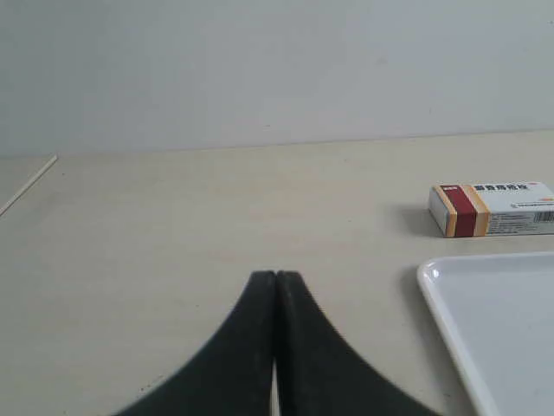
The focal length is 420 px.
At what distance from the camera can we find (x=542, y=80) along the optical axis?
635 millimetres

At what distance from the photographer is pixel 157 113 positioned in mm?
664

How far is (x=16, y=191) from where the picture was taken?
612 millimetres

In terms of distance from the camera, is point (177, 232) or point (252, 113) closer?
point (177, 232)

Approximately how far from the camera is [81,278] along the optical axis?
43.7 centimetres

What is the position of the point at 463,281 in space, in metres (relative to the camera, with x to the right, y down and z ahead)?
(0.173, 0.085, 0.395)

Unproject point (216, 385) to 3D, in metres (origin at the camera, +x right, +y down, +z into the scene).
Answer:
(-0.009, 0.030, 0.065)

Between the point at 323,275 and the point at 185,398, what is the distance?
0.364 m

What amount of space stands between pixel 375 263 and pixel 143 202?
1.026 ft

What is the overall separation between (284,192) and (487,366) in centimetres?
30.8

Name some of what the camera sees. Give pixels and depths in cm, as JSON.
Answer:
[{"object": "medicine box", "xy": [493, 209], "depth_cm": 43.7}, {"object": "tray", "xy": [450, 321], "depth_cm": 35.1}]

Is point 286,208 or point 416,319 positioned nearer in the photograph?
point 416,319

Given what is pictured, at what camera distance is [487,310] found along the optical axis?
362 millimetres

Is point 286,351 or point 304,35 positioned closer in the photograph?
point 286,351

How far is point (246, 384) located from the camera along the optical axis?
6.6cm

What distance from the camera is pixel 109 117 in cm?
66.7

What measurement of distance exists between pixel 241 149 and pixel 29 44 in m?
0.332

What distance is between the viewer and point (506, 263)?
406 millimetres
